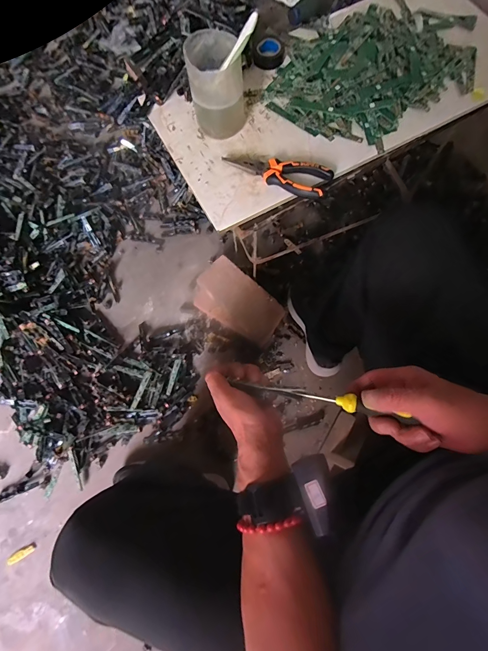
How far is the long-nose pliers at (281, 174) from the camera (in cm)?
47.6
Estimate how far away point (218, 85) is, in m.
0.426
